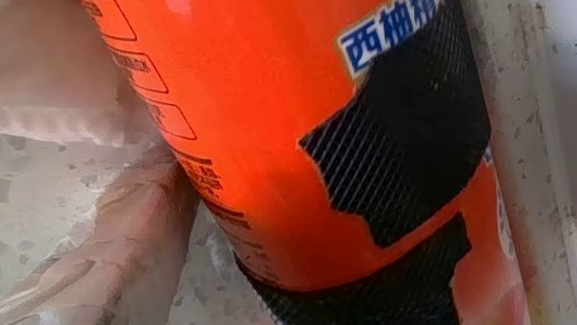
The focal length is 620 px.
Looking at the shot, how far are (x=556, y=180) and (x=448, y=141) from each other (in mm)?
60

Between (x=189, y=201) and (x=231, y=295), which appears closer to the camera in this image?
(x=189, y=201)

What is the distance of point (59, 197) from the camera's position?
0.374ft

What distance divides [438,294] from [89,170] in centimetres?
6.5

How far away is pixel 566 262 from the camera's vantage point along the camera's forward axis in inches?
6.16

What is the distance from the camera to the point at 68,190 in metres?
0.115

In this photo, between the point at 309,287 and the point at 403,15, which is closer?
the point at 403,15

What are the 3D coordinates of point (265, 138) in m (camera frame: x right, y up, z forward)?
(-0.003, 0.003, 0.082)

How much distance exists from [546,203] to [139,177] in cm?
9.5

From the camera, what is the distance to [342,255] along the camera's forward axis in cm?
9.8

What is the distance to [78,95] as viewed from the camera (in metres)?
0.109

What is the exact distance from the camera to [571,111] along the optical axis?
12.8 centimetres

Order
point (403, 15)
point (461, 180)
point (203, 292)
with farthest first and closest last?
point (203, 292), point (461, 180), point (403, 15)

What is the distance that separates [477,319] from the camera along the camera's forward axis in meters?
0.098

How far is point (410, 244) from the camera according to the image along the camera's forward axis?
99 millimetres

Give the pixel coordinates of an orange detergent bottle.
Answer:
(337,137)

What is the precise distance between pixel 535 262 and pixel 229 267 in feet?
0.260

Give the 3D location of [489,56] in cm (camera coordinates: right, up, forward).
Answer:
(4.1, 2.1, 12.2)
